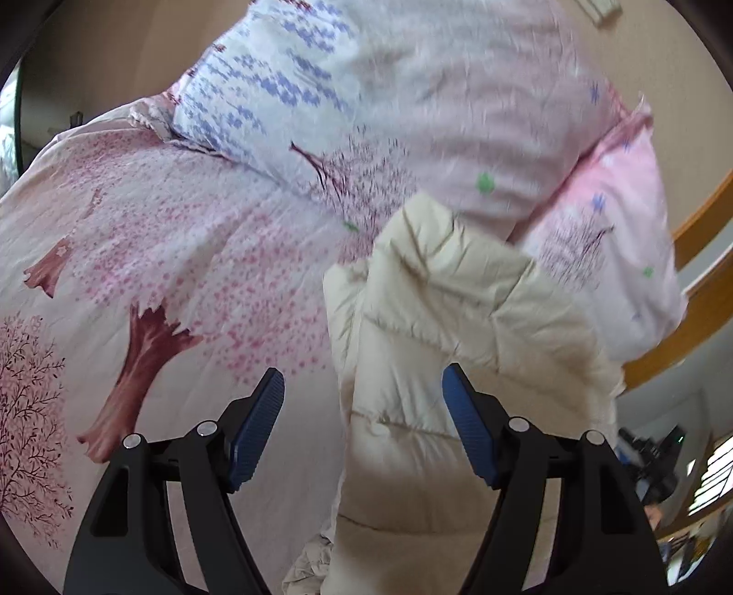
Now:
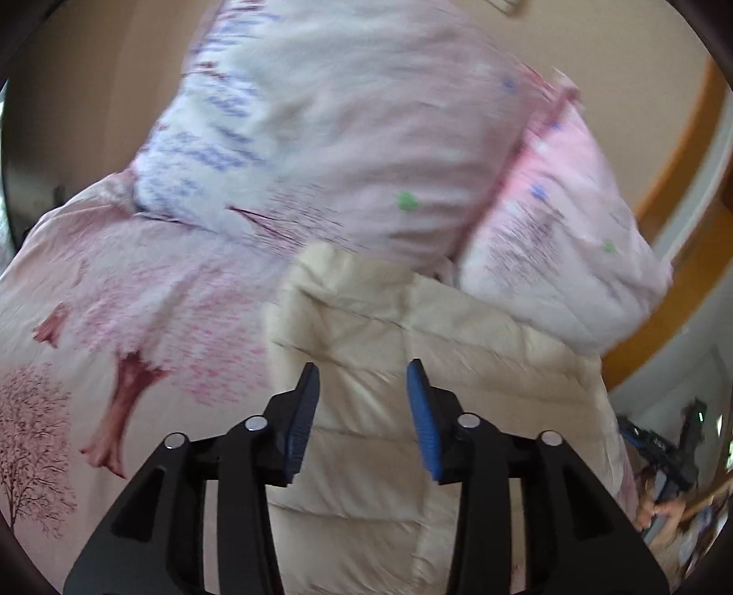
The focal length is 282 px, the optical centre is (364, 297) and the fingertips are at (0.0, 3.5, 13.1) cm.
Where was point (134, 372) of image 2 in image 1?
[154, 336]
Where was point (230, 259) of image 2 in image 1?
[278, 207]
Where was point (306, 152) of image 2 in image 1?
[394, 105]
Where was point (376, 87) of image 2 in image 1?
[478, 58]
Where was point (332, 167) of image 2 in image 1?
[421, 127]
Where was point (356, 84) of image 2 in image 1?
[458, 49]
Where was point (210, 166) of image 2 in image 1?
[275, 97]
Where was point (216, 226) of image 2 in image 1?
[269, 167]
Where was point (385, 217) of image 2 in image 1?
[460, 193]
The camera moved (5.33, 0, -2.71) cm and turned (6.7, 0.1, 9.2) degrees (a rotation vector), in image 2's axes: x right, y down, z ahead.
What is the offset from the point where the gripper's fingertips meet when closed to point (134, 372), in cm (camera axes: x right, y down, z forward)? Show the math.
In image 1: (154, 336)
Lens distortion: too large to triangulate
Depth ~ 14.6 cm
Right of the camera ~ -16.4 cm
Down from the camera ~ 5.4 cm
Offset = (right, down, depth) - fingertips = (-16.4, 5.4, 14.6) - (0.0, 3.5, 13.1) = (-16.4, 1.9, 1.5) cm
If I closed now, would that point be between the fingertips? no
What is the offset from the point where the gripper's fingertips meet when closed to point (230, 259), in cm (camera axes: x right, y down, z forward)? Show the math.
In image 1: (278, 207)
Lens distortion: too large to triangulate
Depth ~ 26.6 cm
Right of the camera ~ -13.9 cm
Down from the camera ~ -3.9 cm
Offset = (right, down, depth) - fingertips = (-13.9, -3.9, 26.6) - (0.0, 3.5, 13.1) = (-13.9, -7.4, 13.5) cm
If I closed now, would that point be between the fingertips? no
